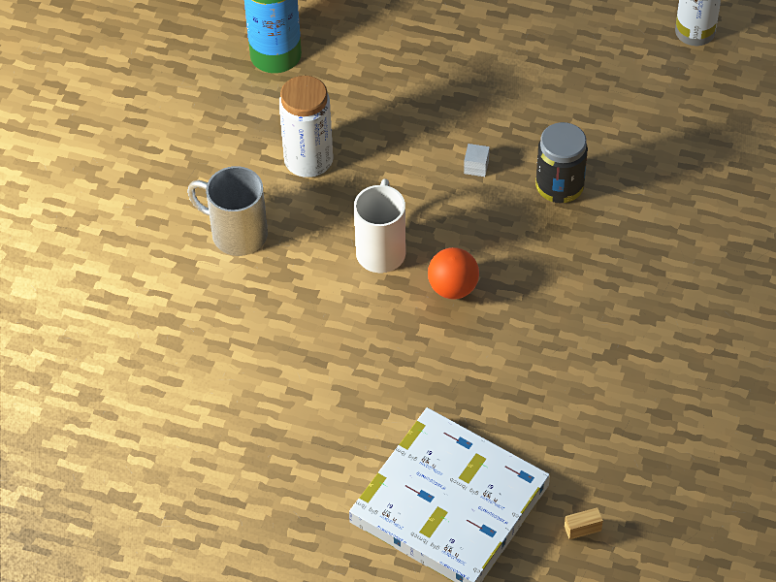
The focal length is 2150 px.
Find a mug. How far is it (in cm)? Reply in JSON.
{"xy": [380, 228], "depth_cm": 285.4}
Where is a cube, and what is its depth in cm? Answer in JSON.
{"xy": [476, 160], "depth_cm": 300.8}
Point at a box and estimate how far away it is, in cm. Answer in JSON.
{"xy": [449, 499], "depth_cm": 270.4}
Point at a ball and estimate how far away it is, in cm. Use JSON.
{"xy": [453, 273], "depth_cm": 285.9}
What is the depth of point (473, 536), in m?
2.67
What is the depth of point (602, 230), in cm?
297.4
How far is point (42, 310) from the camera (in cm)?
291.2
